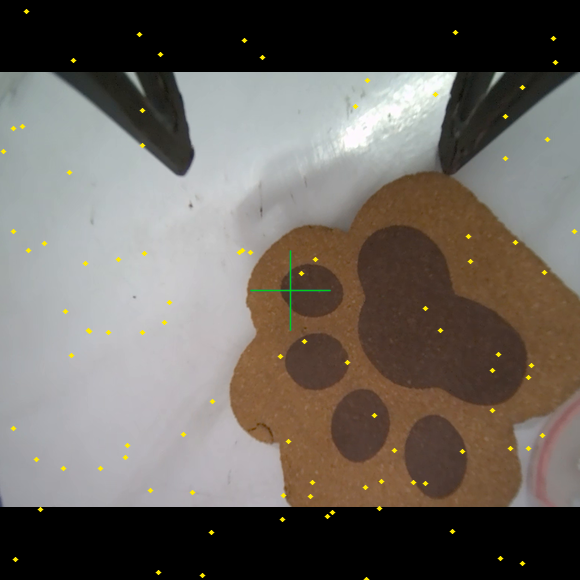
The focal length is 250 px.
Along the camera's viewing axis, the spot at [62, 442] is 14.0 centimeters out.
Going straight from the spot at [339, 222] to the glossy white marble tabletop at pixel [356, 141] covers 3.3 centimeters.
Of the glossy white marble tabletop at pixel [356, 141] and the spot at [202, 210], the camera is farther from the spot at [202, 210].
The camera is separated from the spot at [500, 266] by 8.1 centimeters.
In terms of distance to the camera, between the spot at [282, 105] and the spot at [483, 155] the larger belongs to the spot at [282, 105].
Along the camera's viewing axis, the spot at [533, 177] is 8.3 centimeters out.
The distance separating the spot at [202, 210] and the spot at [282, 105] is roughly 5.8 centimeters.
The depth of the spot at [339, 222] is 10.6 centimeters.
